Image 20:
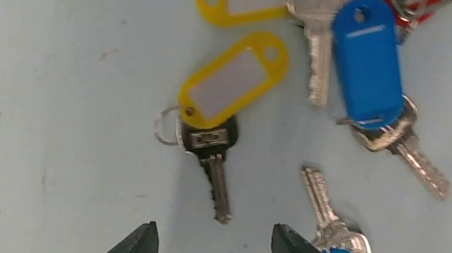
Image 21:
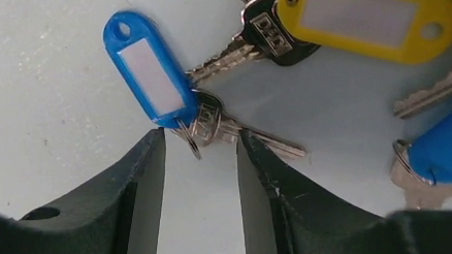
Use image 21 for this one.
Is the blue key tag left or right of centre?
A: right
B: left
B
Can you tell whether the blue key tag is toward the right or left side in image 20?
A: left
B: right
B
